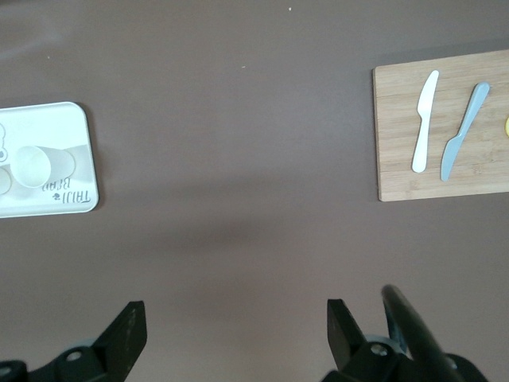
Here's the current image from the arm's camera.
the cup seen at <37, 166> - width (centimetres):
7.3
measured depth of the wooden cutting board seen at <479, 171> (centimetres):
54.0
